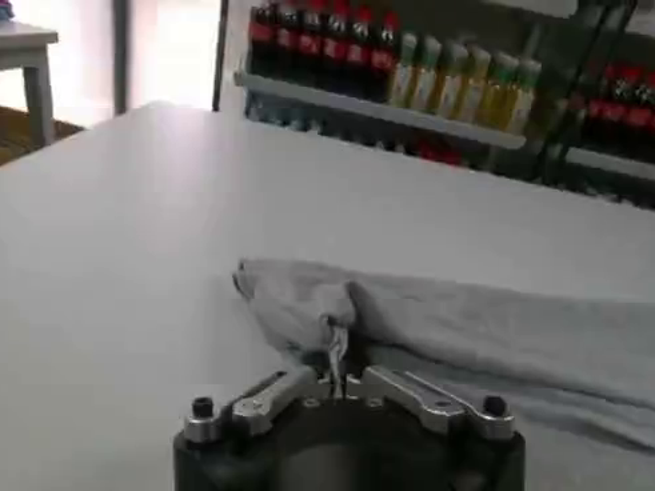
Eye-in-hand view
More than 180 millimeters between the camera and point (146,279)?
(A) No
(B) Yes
(B)
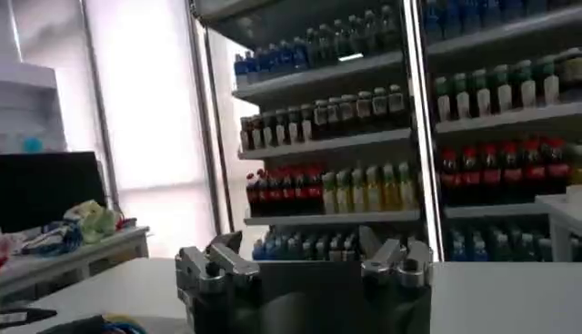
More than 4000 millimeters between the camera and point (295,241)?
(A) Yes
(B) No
(B)
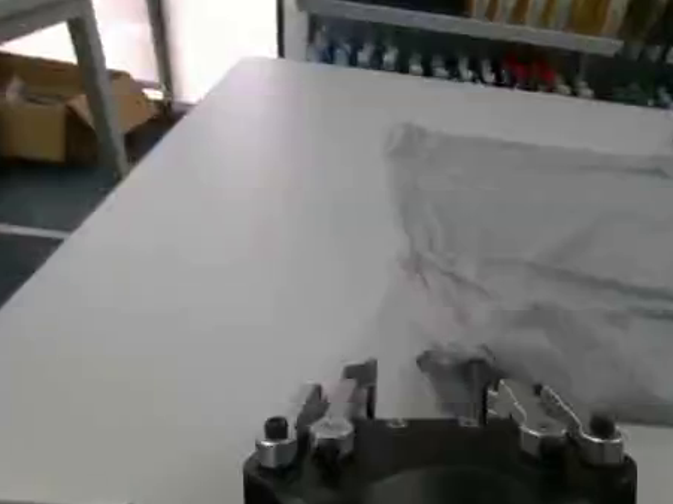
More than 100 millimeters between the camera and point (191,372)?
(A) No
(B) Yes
(B)
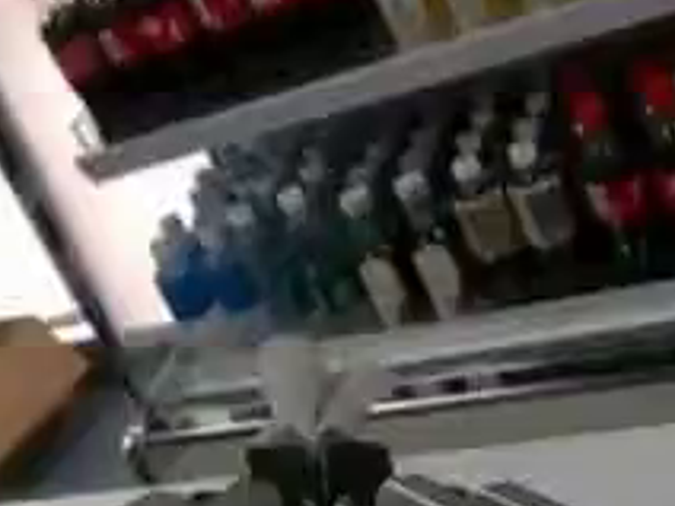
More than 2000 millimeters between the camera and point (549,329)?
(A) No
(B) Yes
(A)
